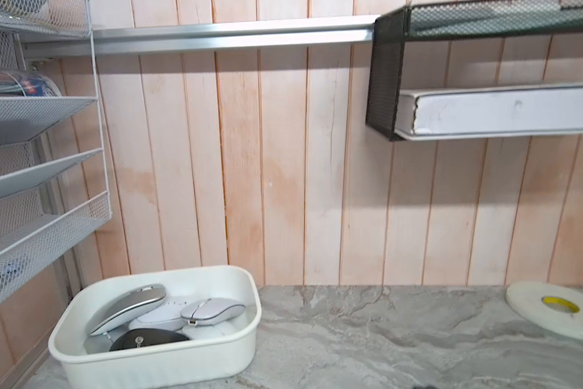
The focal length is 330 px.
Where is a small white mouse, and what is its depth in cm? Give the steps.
Pixel: (209, 312)
Edges: (183, 318), (242, 303)
Span in pixels = √((242 − 183)² + (318 − 303)²) = 61 px
True span ≈ 8.4 cm
Distance from the camera = focal length × true span / span in pixels = 330 × 8.4 / 61 = 45.4 cm
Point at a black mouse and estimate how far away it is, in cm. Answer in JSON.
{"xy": [144, 336], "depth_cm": 39.6}
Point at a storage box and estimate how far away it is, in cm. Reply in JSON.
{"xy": [137, 369], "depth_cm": 36.1}
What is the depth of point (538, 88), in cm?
31.3
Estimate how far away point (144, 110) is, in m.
0.524
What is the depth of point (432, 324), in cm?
44.9
